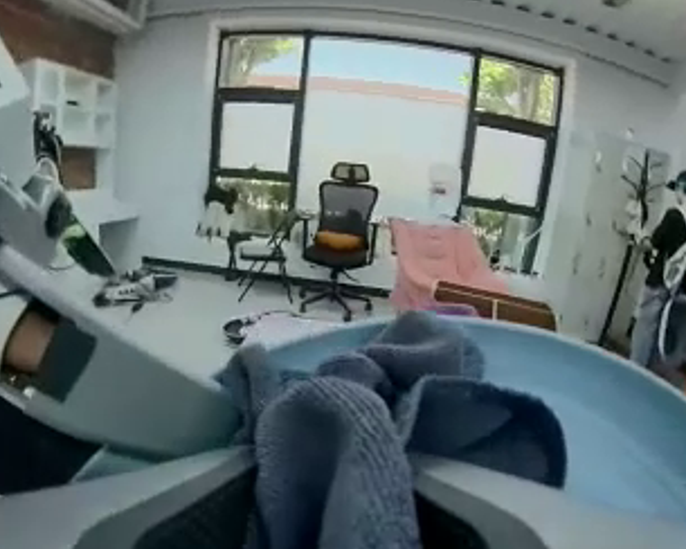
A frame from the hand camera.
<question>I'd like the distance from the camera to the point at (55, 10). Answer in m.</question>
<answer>~1.89 meters</answer>
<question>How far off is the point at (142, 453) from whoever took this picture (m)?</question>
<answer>~0.08 meters</answer>
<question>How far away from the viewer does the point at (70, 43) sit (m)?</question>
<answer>~2.22 meters</answer>
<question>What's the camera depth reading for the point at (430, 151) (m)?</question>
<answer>~3.12 meters</answer>
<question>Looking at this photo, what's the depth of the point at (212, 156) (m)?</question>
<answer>~3.24 meters</answer>
